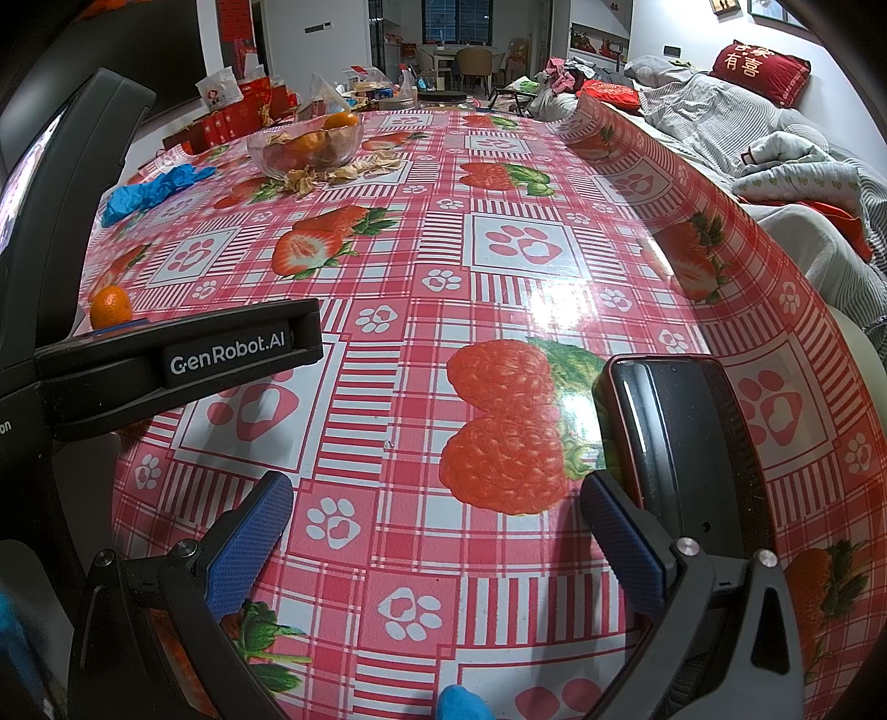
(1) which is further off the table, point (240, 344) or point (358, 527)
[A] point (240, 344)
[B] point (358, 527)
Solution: A
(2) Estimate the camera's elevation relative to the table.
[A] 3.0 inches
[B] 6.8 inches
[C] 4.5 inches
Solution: C
